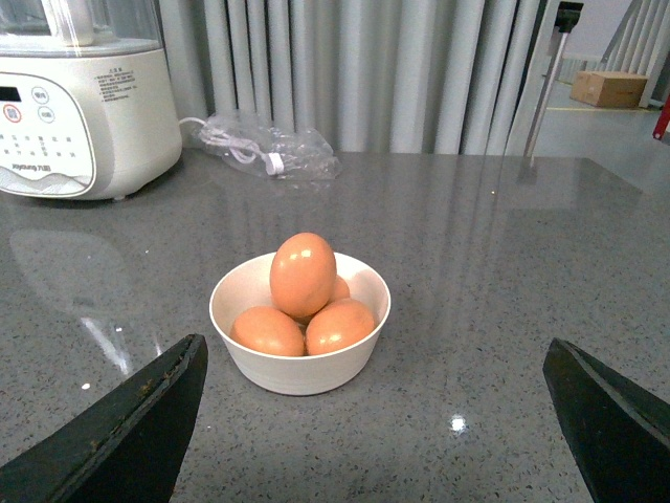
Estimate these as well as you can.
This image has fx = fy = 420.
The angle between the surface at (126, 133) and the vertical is 1°.
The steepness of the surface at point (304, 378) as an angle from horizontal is 74°.
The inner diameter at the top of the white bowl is 4.4 inches.
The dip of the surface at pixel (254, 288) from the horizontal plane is 67°.
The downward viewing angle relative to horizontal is 30°.
